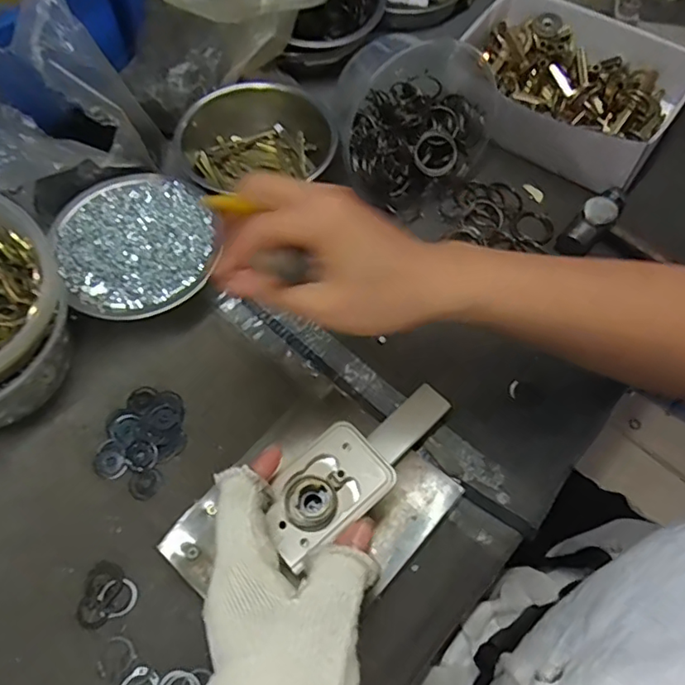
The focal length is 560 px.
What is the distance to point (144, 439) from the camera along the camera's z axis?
15.22 inches

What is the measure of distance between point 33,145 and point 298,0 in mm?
250

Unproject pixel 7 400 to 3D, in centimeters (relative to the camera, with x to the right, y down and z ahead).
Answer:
(-21.8, 3.8, 36.2)

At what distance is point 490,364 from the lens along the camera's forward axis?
16.20 inches

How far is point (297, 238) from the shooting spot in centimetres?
27.1

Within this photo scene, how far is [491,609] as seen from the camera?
386mm

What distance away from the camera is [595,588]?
273 mm

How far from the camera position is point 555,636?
270 mm

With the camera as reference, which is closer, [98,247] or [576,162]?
[98,247]

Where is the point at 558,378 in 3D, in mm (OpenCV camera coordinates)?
(155, 26, 397)

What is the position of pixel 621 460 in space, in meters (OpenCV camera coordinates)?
(0.471, 0.199, 0.936)

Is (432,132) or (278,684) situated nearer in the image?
(278,684)

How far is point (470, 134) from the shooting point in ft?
1.593

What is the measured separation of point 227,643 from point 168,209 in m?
0.308

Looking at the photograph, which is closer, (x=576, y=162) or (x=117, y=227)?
(x=117, y=227)

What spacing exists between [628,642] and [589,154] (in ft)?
1.250

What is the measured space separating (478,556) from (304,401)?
0.510ft

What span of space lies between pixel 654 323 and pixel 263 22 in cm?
39.1

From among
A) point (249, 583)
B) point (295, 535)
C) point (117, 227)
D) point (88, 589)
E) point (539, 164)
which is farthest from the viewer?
point (539, 164)

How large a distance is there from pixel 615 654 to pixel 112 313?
35.1cm

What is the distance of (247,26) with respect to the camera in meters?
0.469

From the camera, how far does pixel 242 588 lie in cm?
26.3

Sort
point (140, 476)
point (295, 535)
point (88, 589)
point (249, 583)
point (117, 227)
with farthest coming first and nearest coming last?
point (117, 227) → point (140, 476) → point (88, 589) → point (295, 535) → point (249, 583)
